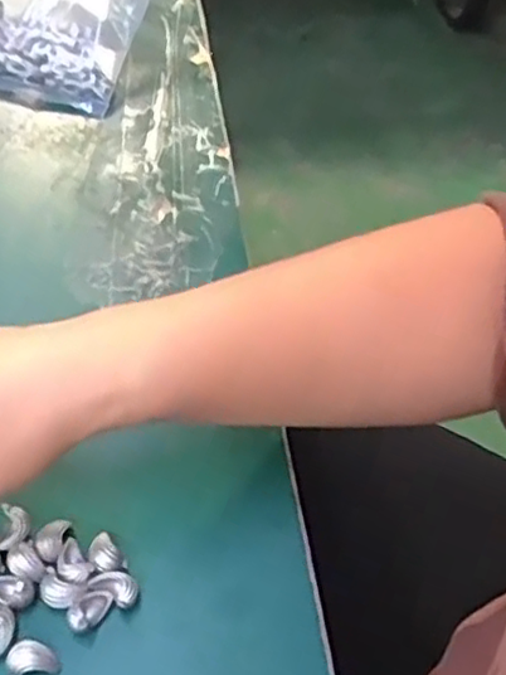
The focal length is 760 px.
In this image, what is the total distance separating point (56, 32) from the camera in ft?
1.76

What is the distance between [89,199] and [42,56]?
0.14 m

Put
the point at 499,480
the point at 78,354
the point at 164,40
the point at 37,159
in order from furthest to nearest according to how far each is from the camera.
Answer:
the point at 164,40 > the point at 37,159 > the point at 499,480 > the point at 78,354

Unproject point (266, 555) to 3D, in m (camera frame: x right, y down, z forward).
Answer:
(0.005, 0.093, 0.329)

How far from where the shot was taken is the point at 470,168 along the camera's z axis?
65.81 inches

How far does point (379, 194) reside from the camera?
1643 mm

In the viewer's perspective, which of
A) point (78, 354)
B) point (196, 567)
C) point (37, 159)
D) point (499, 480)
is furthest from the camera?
point (37, 159)

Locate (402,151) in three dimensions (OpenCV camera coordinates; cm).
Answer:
(32.0, -40.0, 166.1)

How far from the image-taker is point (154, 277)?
42.3 cm

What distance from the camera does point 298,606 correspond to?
1.035ft

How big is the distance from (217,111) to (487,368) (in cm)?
28.2

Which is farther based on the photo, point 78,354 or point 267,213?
point 267,213

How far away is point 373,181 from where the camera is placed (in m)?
1.64

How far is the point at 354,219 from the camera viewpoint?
5.201 ft

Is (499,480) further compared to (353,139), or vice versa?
(353,139)

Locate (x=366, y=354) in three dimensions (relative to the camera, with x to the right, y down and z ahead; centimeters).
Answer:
(4.4, 0.7, 30.3)

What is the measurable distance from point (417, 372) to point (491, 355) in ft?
0.10

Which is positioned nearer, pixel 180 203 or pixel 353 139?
pixel 180 203

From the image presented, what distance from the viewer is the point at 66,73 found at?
51.5 centimetres

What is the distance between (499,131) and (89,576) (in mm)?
1612

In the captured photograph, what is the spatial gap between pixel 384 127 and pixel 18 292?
1392mm

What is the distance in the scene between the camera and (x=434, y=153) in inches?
66.00

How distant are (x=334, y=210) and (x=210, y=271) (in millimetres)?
1170
